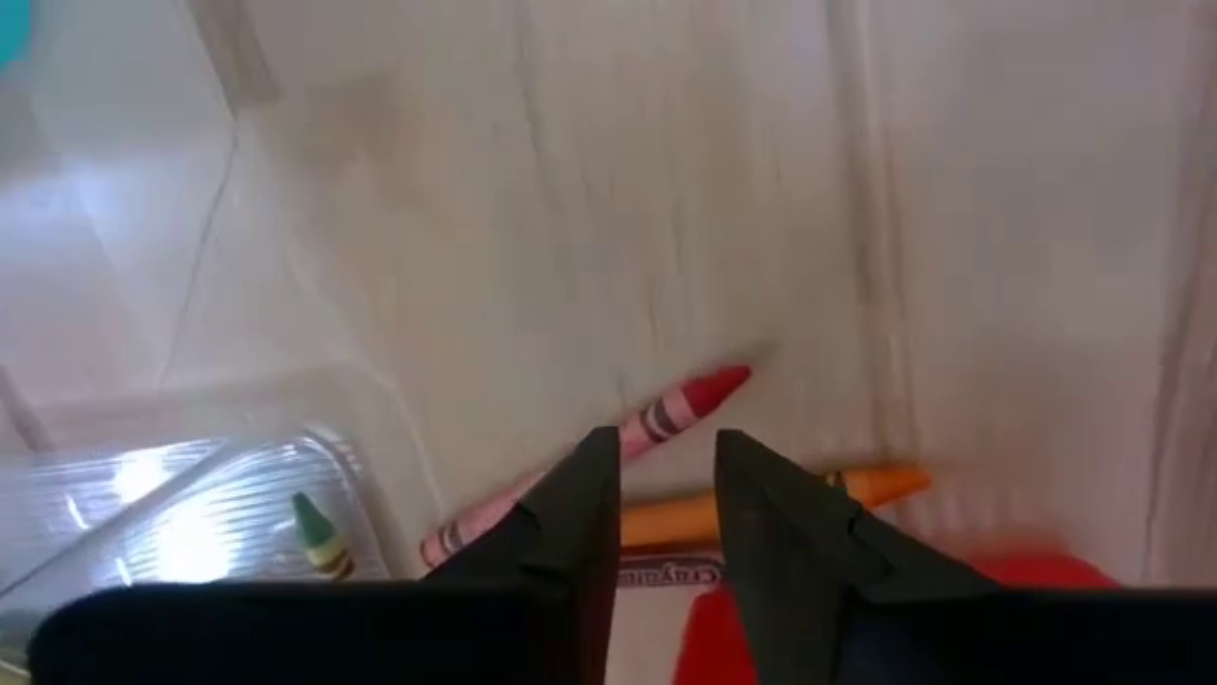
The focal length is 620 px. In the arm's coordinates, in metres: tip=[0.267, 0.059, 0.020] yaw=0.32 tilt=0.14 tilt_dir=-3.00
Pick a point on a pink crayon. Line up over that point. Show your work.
Pink crayon: pixel (695, 398)
Spot straight below the gripper: (677, 403)
Gap right in the image ≈ 0.003 m
Gap up in the image ≈ 0.001 m
Image right, in the arm's axes = (cos(yaw), sin(yaw)) = (cos(0.32), sin(0.32)) = (0.949, 0.315)
Image up, in the arm's axes = (-sin(yaw), cos(yaw)) = (-0.315, 0.949)
Move = gap right × image right + gap up × image up = 0.003 × (0.949, 0.315) + 0.001 × (-0.315, 0.949) = (0.003, 0.002) m
New position = tip + move = (0.267, 0.059) + (0.003, 0.002) = (0.270, 0.061) m
Length of the move = √(0.003² + 0.002²) = 0.004 m
Lined up already (within 0.02 m)? 0.004 < 0.02, so yes
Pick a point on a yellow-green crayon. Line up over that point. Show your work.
Yellow-green crayon: pixel (324, 543)
Spot straight below the gripper: (677, 403)
Gap right in the image ≈ -0.087 m
Gap up in the image ≈ -0.043 m
Image right, in the arm's axes = (cos(yaw), sin(yaw)) = (cos(0.32), sin(0.32)) = (0.949, 0.315)
Image up, in the arm's axes = (-sin(yaw), cos(yaw)) = (-0.315, 0.949)
Move = gap right × image right + gap up × image up = -0.087 × (0.949, 0.315) + (-0.043) × (-0.315, 0.949) = (-0.069, -0.068) m
New position = tip + move = (0.267, 0.059) + (-0.069, -0.068) = (0.198, -0.009) m
Length of the move = √((-0.069)² + (-0.068)²) = 0.097 m
Lined up already (within 0.02 m)? 0.097 ≥ 0.02, so no
